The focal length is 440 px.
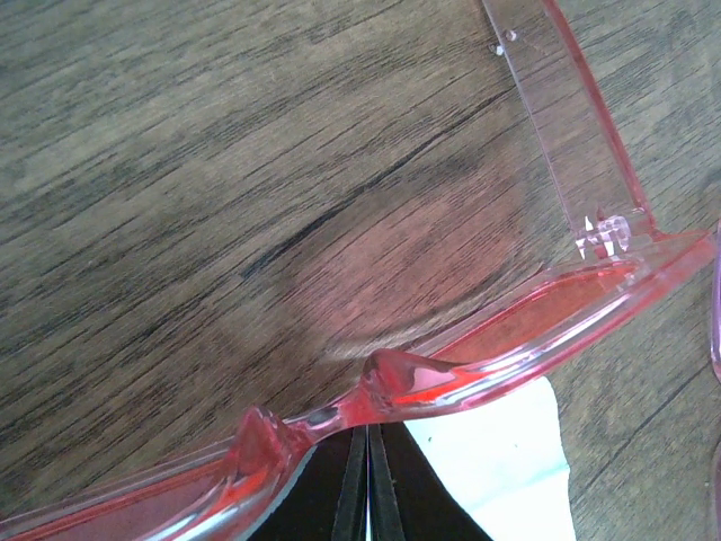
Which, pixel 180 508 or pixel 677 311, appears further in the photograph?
pixel 677 311

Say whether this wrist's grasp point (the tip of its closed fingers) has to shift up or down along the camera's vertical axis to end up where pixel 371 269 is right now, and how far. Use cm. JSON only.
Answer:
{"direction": "up", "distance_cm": 3.6}

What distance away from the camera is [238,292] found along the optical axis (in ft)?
0.291

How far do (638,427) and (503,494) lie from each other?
0.162ft

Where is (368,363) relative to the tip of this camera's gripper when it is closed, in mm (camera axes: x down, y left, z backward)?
(-15, 0, -4)

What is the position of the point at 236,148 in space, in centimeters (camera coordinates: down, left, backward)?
(-2.5, 2.6, -8.7)

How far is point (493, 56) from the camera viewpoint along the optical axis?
4.23 inches

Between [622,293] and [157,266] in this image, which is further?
[622,293]

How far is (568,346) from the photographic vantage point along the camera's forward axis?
0.394 feet

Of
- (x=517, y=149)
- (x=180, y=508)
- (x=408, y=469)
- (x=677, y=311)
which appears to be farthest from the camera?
(x=677, y=311)

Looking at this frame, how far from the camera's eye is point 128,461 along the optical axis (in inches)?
3.26

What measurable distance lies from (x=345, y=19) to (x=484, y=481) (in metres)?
0.115

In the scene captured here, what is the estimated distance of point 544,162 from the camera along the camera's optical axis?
0.114 m

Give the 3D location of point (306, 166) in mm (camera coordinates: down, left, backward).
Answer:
(-23, 12, -93)

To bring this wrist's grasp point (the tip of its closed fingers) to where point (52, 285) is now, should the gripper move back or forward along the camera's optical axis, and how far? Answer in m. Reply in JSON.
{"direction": "back", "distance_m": 0.018}

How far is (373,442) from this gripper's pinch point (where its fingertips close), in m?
0.017

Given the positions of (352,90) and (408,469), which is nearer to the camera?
(408,469)

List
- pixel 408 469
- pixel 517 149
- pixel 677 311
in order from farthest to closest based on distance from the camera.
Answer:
pixel 677 311 > pixel 517 149 > pixel 408 469

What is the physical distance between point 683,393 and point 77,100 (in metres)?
0.175

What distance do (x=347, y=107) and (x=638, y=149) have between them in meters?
0.088

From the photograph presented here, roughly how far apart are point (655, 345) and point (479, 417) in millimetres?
64

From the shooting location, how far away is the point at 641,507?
131 millimetres

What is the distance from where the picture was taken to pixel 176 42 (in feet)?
0.272

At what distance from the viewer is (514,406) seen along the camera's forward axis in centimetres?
11.4

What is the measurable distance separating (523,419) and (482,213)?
55 millimetres

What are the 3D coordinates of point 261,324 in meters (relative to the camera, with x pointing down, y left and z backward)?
(0.010, 0.021, -0.090)

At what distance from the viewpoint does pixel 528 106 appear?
11.2 centimetres
